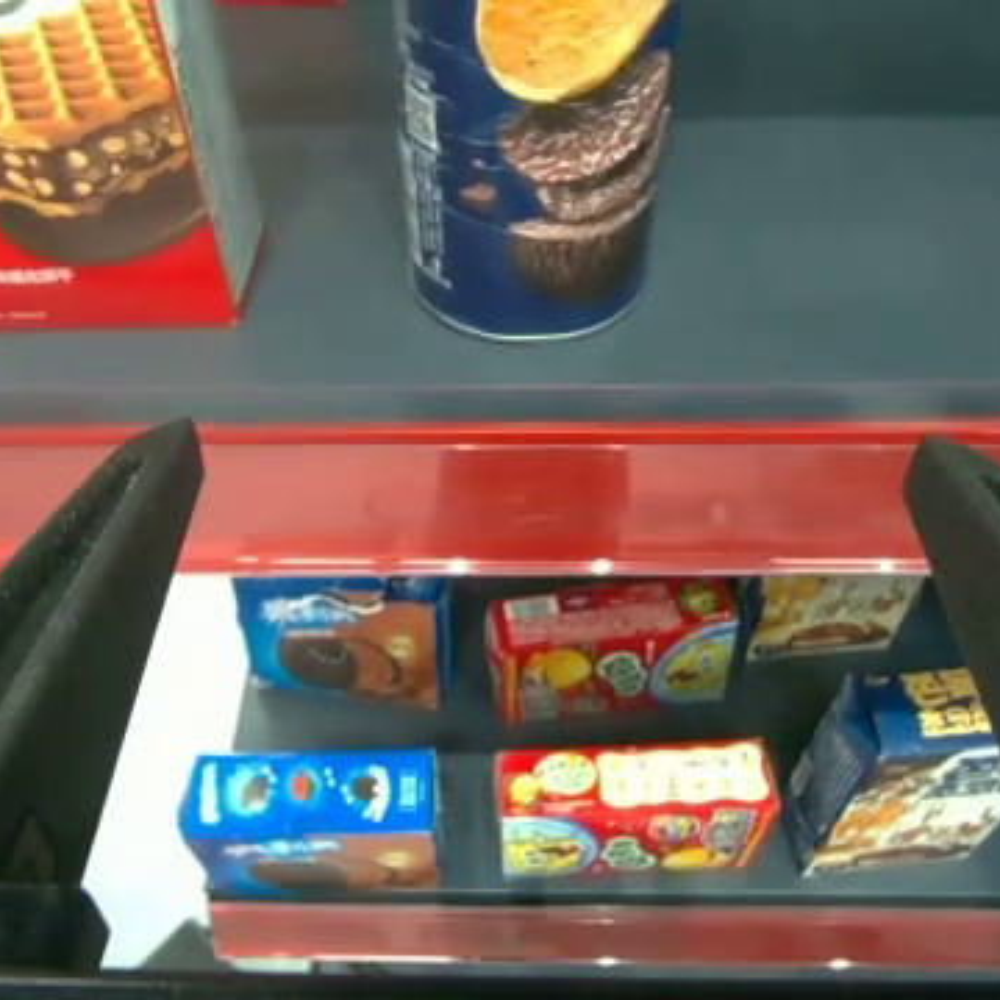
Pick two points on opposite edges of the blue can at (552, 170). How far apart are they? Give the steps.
Actual size ≈ 5.9 cm
Endpoints: (404, 170), (656, 170)
Apparent size = 656 - 404 = 252 px
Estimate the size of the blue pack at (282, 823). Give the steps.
Actual size ≈ 13.1 cm
Endpoints: (181, 826), (434, 821)
Apparent size = sqrt((434 - 181)^2 + (826 - 821)^2) = 253 px
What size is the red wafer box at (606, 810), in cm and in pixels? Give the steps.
Actual size ≈ 14.3 cm
Endpoints: (502, 816), (777, 802)
Apparent size = sqrt((777 - 502)^2 + (816 - 802)^2) = 275 px
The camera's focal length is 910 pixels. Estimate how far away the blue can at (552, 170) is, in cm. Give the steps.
Distance = focal length * actual size / apparent size = 910 * 5.9 / 252 = 21.3 cm
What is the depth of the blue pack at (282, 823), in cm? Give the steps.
Distance = focal length * actual size / apparent size = 910 * 13.1 / 253 = 47.1 cm
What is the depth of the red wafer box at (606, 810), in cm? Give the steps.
Distance = focal length * actual size / apparent size = 910 * 14.3 / 275 = 47.3 cm
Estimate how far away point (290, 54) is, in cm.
34.2
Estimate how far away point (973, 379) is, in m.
0.217
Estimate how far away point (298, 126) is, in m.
0.305
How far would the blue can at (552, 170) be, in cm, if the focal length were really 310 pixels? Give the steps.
Distance = focal length * actual size / apparent size = 310 * 5.9 / 252 = 7.3 cm
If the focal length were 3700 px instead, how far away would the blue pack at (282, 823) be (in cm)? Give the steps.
Distance = focal length * actual size / apparent size = 3700 * 13.1 / 253 = 191.6 cm
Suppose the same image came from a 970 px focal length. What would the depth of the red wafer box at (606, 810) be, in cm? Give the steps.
Distance = focal length * actual size / apparent size = 970 * 14.3 / 275 = 50.4 cm
